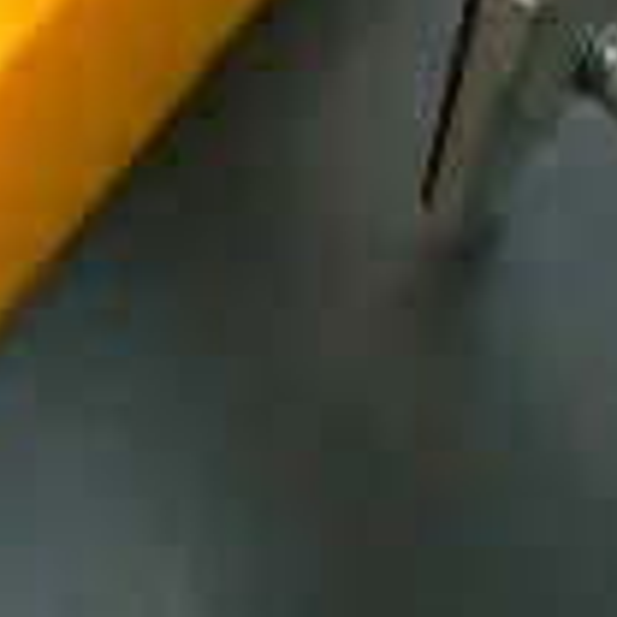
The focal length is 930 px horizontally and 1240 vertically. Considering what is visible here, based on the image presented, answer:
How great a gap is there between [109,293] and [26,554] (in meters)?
0.03

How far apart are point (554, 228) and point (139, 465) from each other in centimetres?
6.8

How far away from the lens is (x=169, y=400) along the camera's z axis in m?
0.13

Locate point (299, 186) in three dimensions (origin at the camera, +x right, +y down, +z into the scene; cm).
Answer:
(-0.2, -1.4, 14.5)

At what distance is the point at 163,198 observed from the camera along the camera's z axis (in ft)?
0.47

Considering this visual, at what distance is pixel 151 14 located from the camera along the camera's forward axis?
127 millimetres

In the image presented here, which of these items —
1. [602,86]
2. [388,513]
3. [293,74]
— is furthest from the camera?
[293,74]

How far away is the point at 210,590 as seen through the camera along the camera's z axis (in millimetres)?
123

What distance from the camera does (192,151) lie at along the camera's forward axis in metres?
0.14

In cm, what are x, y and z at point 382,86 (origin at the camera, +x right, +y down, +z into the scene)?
(1.2, -2.8, 15.3)

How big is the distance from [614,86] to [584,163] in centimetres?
4.7

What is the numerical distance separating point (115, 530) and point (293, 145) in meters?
0.05

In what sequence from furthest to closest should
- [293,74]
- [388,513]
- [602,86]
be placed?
[293,74], [388,513], [602,86]

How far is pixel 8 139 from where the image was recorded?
0.11 m

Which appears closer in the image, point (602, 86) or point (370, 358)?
point (602, 86)

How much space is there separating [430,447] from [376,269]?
0.02 metres

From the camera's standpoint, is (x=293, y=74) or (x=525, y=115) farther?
(x=293, y=74)

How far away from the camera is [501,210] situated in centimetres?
14.6

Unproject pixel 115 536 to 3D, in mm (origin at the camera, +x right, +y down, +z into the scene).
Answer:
(-26, 23, 124)

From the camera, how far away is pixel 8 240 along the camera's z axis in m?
0.12

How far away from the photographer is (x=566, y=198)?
148 millimetres
